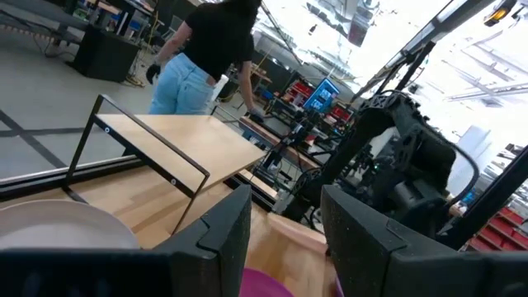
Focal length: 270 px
Prompt: How far is the off-white plate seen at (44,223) displaced vertically from the end effector's aim, in the end effector frame?
A: down by 6 inches
B: up by 6 inches
Response: A

Prompt: hmm, the off-white plate... left of my hand or right?
A: right
B: left
Response: B

Prompt: In the direction the gripper is pointing, how far off is the off-white plate?
A: 36 inches
B: 8 inches
C: 22 inches
D: 14 inches
Response: B

